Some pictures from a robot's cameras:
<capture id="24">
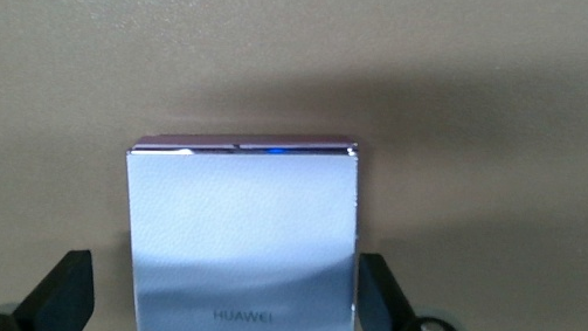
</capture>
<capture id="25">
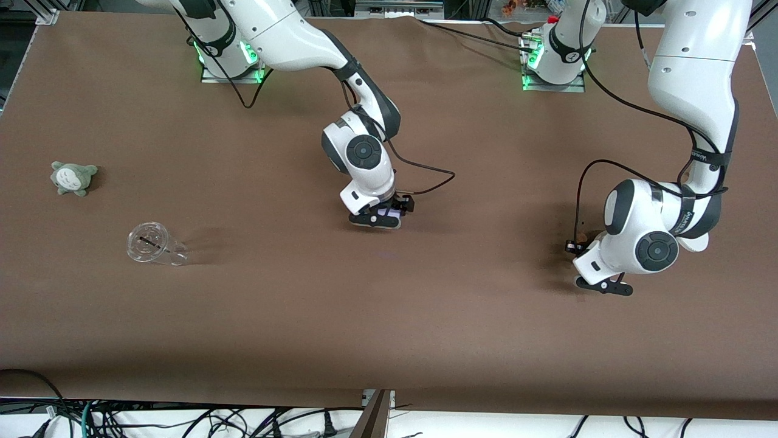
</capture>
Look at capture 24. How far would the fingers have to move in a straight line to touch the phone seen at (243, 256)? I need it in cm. ~2.3 centimetres.
